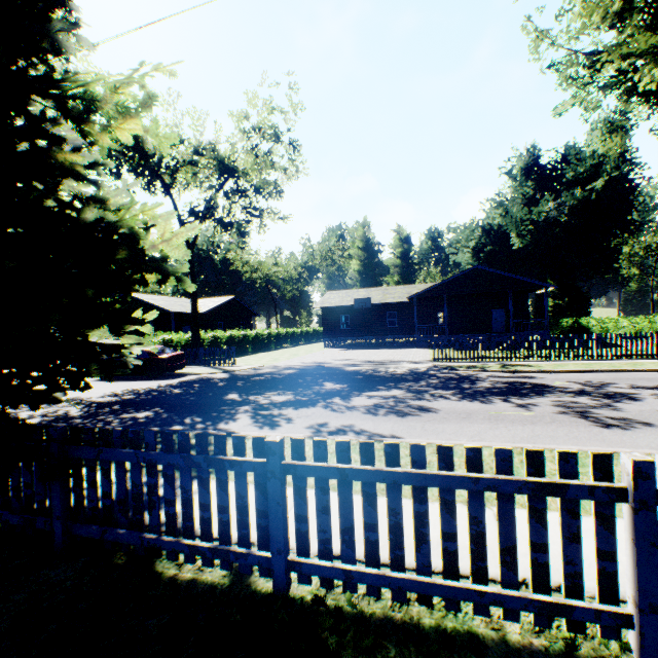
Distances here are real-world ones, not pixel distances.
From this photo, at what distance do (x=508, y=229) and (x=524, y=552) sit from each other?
42754mm

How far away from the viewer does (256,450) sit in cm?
286

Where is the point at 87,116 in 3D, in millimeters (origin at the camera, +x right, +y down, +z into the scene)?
(-2562, -2256, 3496)

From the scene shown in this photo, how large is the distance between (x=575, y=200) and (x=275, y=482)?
43.0 meters

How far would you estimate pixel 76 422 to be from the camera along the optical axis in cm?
895

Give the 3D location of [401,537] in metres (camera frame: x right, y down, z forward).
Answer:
(0.56, 1.60, 2.53)

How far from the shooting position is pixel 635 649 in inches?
82.0

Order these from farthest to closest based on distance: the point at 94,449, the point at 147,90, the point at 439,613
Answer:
1. the point at 147,90
2. the point at 94,449
3. the point at 439,613

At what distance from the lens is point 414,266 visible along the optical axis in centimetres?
7281

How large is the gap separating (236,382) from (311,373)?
3.53 meters

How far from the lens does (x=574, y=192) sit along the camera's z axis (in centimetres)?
3372

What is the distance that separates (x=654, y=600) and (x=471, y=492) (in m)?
1.14

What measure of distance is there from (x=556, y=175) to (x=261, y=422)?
47945mm

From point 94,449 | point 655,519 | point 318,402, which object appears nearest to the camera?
point 655,519

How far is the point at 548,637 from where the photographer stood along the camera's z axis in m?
2.25

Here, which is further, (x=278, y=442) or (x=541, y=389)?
(x=541, y=389)

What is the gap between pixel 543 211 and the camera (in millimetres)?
35531

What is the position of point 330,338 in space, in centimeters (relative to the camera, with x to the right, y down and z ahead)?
(17, 105, 3531)

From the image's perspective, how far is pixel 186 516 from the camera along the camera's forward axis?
3.08 meters

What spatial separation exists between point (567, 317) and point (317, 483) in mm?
40516

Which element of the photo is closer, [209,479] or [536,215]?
[209,479]

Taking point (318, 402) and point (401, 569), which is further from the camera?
point (318, 402)

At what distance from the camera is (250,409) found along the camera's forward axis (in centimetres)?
931
